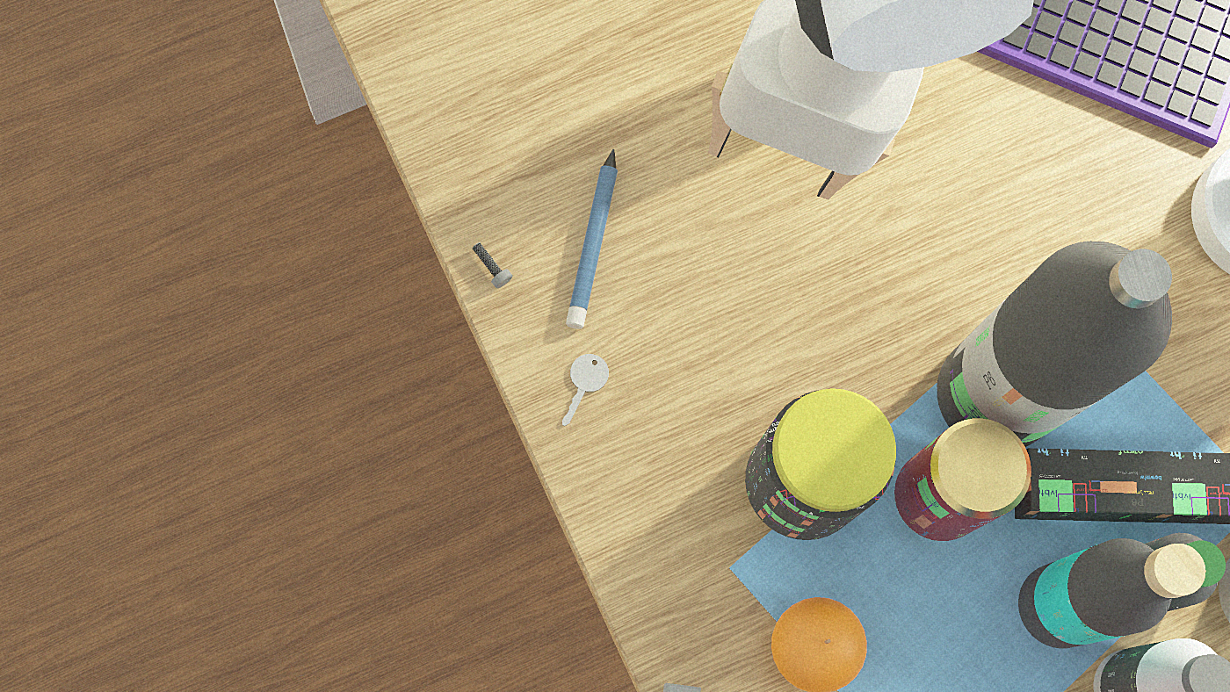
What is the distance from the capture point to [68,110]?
211.3 centimetres

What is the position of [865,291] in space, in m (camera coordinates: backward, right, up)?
(-1.267, 0.184, 0.040)

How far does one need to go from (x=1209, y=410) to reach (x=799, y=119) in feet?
1.859

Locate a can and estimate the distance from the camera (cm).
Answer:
(963, 479), 111.1 cm

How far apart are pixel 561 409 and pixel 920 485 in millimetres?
261

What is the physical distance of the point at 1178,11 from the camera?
1.315 m

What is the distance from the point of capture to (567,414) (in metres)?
1.232

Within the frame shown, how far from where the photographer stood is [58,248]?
207.1 centimetres

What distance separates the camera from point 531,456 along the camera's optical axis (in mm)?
1228

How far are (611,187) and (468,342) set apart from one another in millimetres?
829

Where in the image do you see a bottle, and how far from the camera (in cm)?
[1107, 591], 105.8 cm

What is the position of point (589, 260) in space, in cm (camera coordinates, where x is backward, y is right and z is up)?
(-124.9, -1.9, 6.2)

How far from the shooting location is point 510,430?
2045mm

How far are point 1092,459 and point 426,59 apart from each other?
566mm

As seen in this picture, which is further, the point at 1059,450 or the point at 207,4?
the point at 207,4

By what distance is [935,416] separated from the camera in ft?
4.088

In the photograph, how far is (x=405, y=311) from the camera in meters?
2.073

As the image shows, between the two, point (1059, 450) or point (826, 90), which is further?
point (1059, 450)
